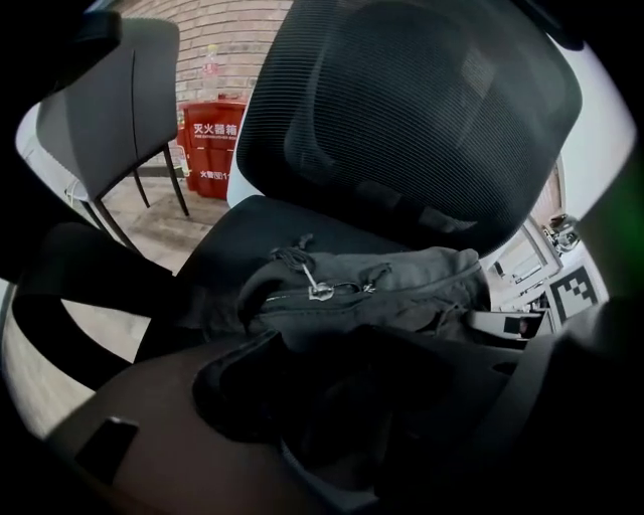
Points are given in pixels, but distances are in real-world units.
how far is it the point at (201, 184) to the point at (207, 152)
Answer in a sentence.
As the crow flies, the point at (201, 184) to the point at (207, 152) is 21.8 cm.
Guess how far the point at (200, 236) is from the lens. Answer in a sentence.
Seen from the camera, the point at (200, 236) lies at a depth of 62.5 cm.
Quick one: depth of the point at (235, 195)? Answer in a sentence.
In this image, the depth of the point at (235, 195) is roughly 26.6 cm.
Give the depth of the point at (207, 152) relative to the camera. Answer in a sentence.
In camera coordinates, the point at (207, 152) has a depth of 52.6 cm.
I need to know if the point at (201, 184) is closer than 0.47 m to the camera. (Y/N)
N
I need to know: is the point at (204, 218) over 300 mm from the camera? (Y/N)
Y
